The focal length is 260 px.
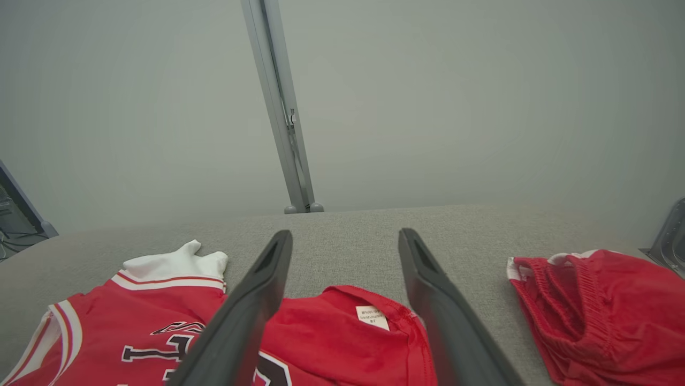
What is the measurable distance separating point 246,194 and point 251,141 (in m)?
0.16

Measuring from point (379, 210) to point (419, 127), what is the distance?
11.59 inches

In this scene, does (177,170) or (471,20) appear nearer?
(471,20)

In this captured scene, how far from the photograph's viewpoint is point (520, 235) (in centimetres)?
34.6

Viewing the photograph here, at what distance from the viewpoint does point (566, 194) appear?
25.73 inches

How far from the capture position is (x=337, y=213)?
465mm

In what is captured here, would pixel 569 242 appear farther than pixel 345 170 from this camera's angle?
No

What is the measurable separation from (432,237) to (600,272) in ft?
0.56

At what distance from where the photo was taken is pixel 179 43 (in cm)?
59.1

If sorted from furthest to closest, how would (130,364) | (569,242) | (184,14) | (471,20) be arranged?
1. (184,14)
2. (471,20)
3. (569,242)
4. (130,364)

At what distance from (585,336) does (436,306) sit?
167 mm

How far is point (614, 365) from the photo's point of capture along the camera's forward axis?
15.8 cm

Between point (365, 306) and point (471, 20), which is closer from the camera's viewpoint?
point (365, 306)

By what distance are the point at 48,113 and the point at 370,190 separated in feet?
3.11

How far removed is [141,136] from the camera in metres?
0.72

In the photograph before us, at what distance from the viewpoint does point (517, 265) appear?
0.826 feet

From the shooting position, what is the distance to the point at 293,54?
585 mm

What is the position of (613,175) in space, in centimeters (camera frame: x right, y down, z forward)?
(65.8, -9.6, 61.0)

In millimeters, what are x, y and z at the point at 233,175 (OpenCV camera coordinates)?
(-307, -114, 751)

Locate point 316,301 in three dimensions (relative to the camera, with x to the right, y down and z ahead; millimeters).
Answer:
(-22, 75, 231)

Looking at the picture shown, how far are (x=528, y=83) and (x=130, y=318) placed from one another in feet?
2.53

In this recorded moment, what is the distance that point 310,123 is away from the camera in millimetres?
661

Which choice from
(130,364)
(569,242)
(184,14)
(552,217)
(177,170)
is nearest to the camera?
(130,364)
